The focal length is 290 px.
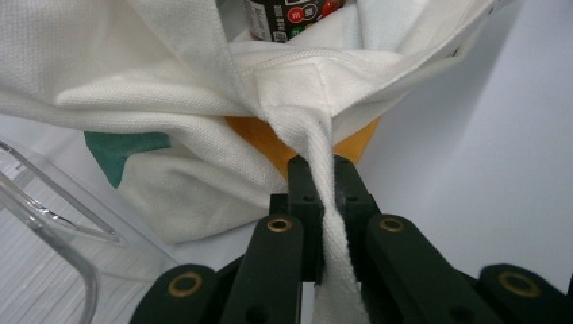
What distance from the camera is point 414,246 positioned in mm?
63

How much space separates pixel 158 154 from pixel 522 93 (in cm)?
18.0

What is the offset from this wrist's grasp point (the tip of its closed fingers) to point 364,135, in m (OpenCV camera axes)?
(0.030, -0.021, 0.038)

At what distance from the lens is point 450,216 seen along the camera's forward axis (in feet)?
0.43

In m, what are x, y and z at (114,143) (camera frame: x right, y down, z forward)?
(-0.062, -0.007, 0.105)

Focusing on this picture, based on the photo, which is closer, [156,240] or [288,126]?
[288,126]

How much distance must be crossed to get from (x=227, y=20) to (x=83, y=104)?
141mm

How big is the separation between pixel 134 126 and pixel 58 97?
2.0 centimetres

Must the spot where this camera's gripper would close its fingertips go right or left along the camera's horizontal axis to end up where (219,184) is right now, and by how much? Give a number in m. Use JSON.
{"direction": "left", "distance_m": 0.034}

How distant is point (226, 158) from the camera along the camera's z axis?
94mm

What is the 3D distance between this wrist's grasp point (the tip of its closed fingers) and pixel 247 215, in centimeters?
3.3

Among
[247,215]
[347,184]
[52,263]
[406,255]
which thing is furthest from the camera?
[52,263]

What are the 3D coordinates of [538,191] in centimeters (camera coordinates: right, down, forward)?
(11.3, 1.3, 13.1)

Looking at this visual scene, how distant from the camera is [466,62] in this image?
0.17 m

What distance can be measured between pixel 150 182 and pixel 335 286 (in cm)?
7.6

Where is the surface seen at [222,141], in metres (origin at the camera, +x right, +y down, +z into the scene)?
(-0.021, -0.007, 0.093)

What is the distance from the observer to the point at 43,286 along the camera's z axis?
14.2 centimetres

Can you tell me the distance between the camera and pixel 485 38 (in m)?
0.17

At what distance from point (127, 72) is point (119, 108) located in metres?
0.01

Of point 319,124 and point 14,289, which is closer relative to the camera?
point 319,124

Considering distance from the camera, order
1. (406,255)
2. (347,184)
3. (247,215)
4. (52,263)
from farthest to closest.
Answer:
(52,263), (247,215), (347,184), (406,255)

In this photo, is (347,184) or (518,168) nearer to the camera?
(347,184)

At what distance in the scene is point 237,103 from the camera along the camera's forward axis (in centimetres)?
9.2

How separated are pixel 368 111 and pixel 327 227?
59 mm

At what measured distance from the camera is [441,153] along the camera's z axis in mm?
145

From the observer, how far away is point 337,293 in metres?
0.08

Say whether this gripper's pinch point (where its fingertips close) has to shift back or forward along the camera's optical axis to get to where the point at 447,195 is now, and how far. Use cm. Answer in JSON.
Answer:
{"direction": "forward", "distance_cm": 2.2}
